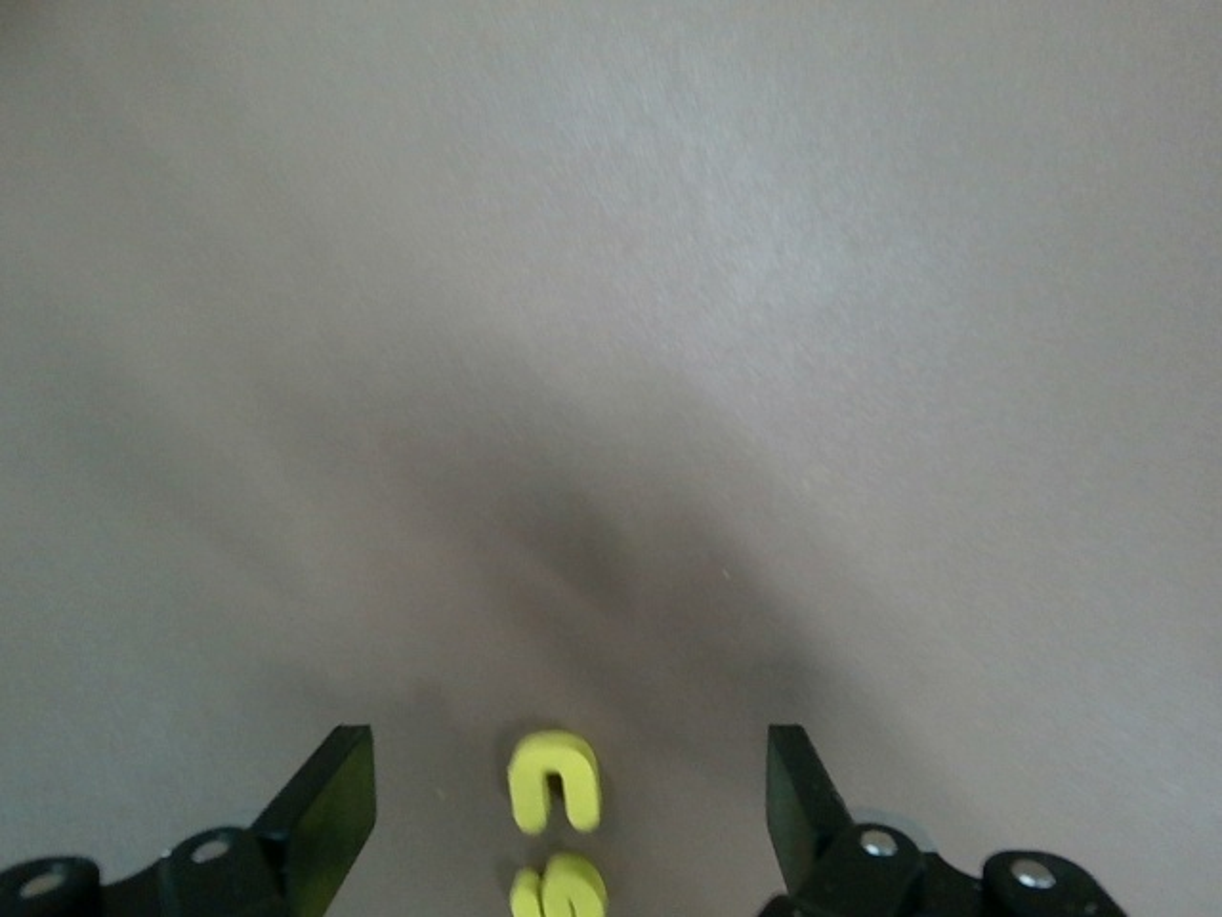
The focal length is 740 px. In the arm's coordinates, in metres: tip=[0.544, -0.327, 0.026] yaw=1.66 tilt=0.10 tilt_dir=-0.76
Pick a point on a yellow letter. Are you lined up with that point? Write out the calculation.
Yellow letter: pixel (545, 753)
Where the gripper would land: (588, 677)
Gap right in the image ~ -0.012 m
Gap up in the image ~ -0.019 m
Image right, in the arm's axes = (cos(yaw), sin(yaw)) = (cos(1.66), sin(1.66)) = (-0.089, 0.996)
Image up, in the arm's axes = (-sin(yaw), cos(yaw)) = (-0.996, -0.089)
Move = gap right * image right + gap up * image up = -0.012 * (-0.089, 0.996) + (-0.019) * (-0.996, -0.089) = (0.020, -0.010) m
Target = tip + move = (0.544, -0.327) + (0.020, -0.010) = (0.564, -0.337) m
Distance to move = sqrt(0.020**2 + (-0.010)**2) = 0.022 m
Lined up (within 0.02 m)? 0.022 >= 0.02, so no
